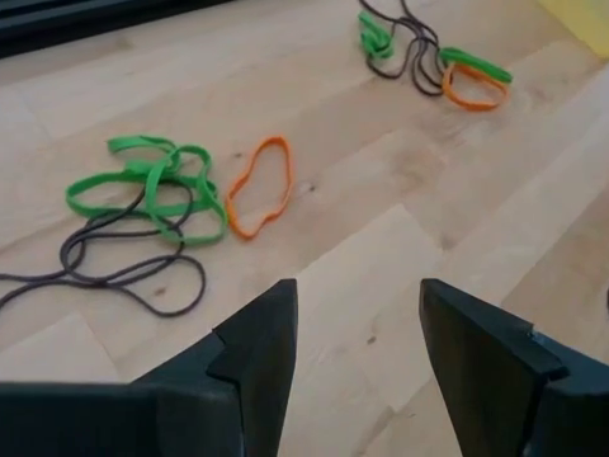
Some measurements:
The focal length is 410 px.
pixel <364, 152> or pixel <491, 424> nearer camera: Pixel <491, 424>
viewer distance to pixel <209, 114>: 11 inches
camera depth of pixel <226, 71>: 12 inches
